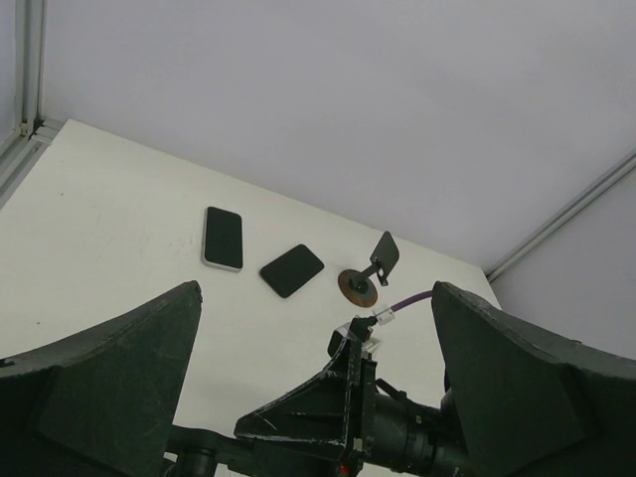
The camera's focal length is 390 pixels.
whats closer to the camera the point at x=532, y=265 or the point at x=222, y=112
the point at x=222, y=112

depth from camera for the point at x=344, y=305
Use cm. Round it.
approximately 76 centimeters

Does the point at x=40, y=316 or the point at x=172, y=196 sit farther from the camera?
the point at x=172, y=196

